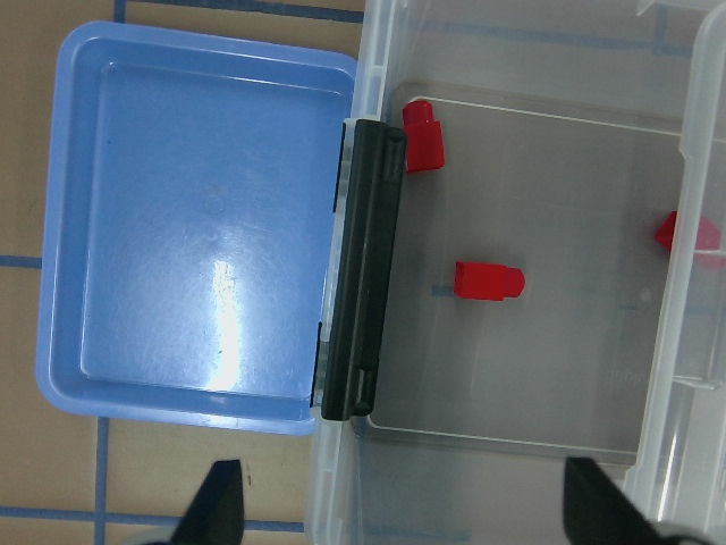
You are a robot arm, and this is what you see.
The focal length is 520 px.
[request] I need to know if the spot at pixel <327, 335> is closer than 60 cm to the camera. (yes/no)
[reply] yes
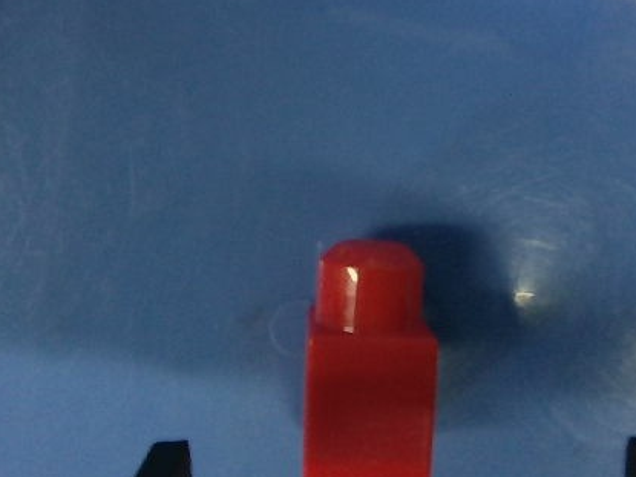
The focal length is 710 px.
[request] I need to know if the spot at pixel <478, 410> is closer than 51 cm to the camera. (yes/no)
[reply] yes
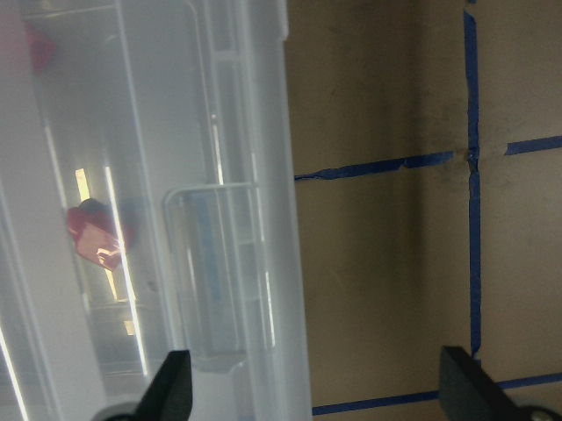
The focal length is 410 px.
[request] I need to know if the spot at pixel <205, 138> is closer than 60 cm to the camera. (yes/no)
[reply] yes
